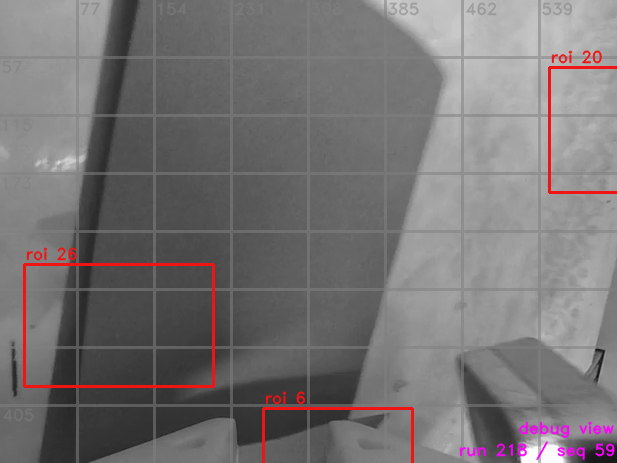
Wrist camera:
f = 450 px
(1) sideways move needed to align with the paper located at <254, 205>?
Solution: 0.7 centimetres left.
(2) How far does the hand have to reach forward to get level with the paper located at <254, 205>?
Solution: Approximately 3.1 centimetres.
